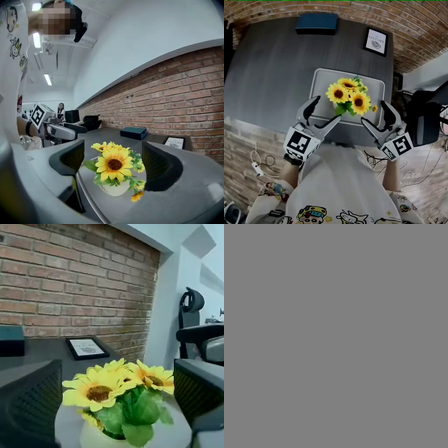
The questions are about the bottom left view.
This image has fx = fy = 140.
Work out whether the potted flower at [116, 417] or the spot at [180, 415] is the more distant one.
The spot at [180, 415]
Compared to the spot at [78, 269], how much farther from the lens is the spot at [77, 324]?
4.6 in
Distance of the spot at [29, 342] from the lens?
23.4 in
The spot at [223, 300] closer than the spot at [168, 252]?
No
